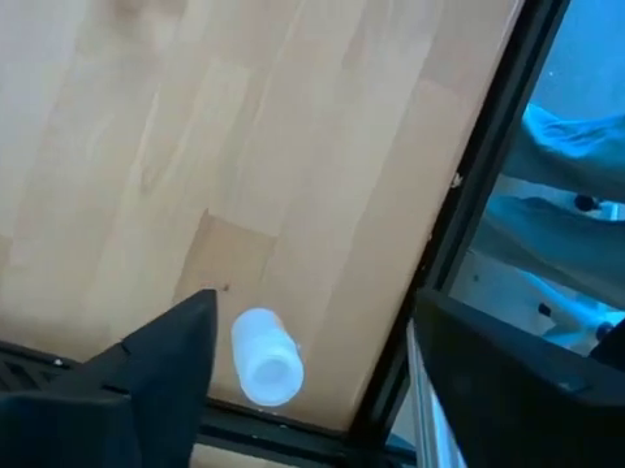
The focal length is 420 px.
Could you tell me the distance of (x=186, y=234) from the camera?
0.246 metres

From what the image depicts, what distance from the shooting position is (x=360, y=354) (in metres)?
0.287

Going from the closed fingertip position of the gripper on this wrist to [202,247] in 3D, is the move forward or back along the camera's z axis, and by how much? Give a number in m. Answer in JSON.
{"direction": "forward", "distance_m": 0.139}

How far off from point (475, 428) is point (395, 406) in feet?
0.758

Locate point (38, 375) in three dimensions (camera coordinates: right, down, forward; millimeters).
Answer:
(-146, 76, 210)

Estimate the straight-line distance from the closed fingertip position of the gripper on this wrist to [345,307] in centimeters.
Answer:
17.4

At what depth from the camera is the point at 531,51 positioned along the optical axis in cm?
28.6

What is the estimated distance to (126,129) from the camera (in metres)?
0.229

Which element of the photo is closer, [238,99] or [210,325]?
[210,325]

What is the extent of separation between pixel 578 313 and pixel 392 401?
1141 millimetres

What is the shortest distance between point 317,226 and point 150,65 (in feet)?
0.442

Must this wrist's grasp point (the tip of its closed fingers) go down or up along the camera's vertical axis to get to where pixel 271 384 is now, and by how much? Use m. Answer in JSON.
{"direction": "down", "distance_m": 0.055}

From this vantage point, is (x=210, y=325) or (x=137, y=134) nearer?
(x=210, y=325)

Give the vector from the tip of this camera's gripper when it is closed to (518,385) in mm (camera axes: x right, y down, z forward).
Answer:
(32, 4, -42)

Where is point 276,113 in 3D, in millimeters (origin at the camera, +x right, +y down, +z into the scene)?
(-22, -72, 250)

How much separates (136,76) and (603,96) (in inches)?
56.93

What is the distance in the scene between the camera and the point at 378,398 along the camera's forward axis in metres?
0.292

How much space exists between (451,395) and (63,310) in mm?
227

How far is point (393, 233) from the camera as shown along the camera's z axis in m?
0.281

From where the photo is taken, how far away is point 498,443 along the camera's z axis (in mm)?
73

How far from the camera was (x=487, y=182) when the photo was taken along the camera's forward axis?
0.290m

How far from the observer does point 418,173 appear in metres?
0.280

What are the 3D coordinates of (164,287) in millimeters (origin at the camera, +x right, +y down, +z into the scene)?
(-89, 33, 247)

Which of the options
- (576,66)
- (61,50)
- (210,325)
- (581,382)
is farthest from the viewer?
(576,66)

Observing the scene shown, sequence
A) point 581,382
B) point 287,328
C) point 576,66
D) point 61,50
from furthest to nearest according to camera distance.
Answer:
point 576,66
point 287,328
point 61,50
point 581,382

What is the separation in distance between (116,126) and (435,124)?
19.5 cm

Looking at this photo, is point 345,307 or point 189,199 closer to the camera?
point 189,199
